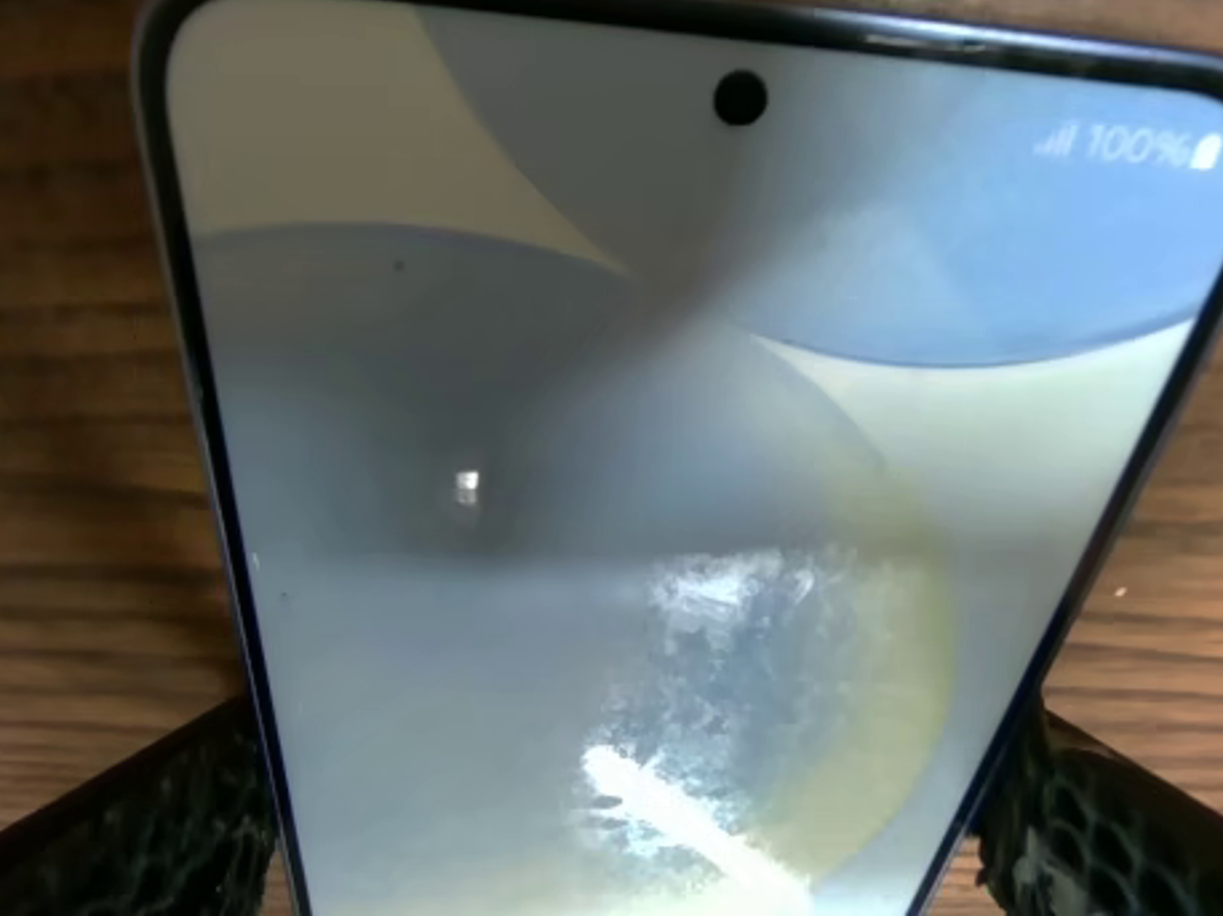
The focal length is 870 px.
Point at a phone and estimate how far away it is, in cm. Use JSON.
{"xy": [706, 292], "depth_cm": 6.1}
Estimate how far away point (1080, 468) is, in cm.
7.1
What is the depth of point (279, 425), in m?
0.07
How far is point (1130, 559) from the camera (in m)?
0.09
